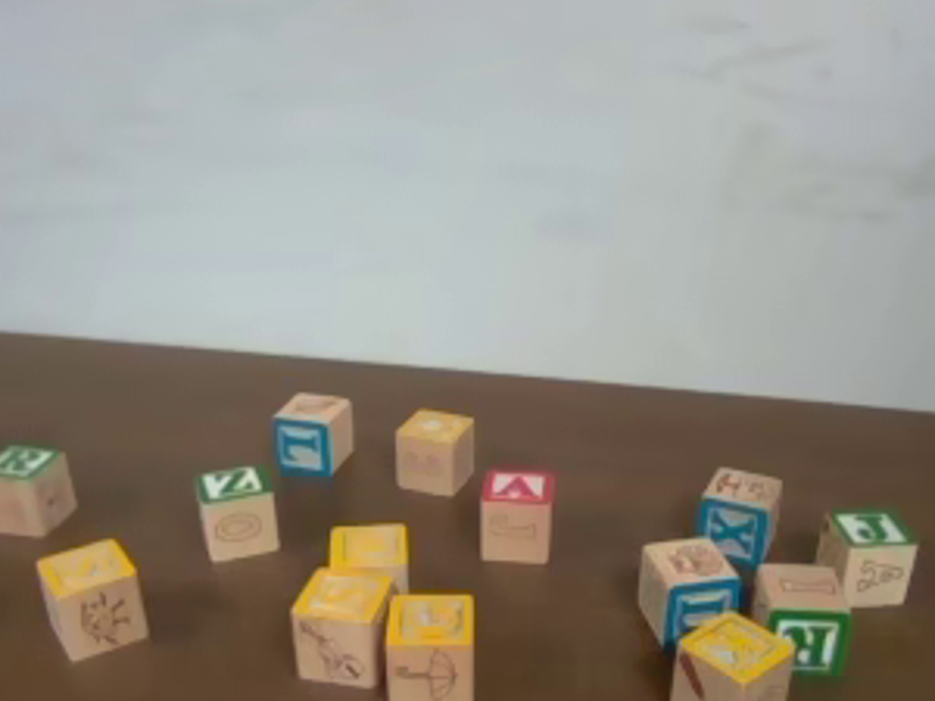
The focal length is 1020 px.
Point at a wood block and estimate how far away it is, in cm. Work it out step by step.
Pixel: (91, 596)
Opposite edges: (80, 550), (108, 649)
Apparent size = sqrt((108 - 80)^2 + (649 - 550)^2) = 103 px
Actual size ≈ 4.0 cm
Distance from the camera = focal length * actual size / apparent size = 1020 * 4.0 / 103 = 39.6 cm
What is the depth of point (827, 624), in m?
0.378
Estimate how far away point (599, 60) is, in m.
0.542
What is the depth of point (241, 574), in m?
0.441
